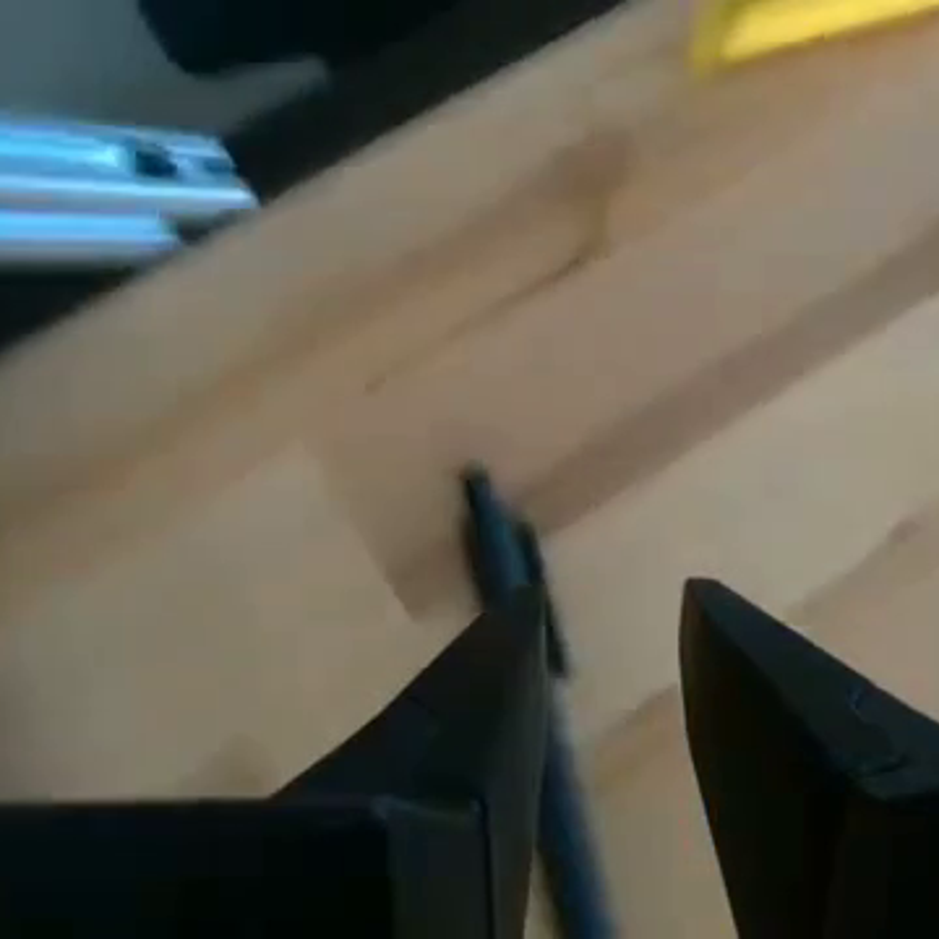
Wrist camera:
Prompt: Is the dark pen at (512, 564) within 3.5 cm of the gripper's line of approach? Format: JSON
Response: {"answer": true}

Prompt: Along the approach direction, how far must the gripper still advance to reach the dark pen at (512, 564) (cm)? Format: JSON
Response: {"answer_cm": 4.5}

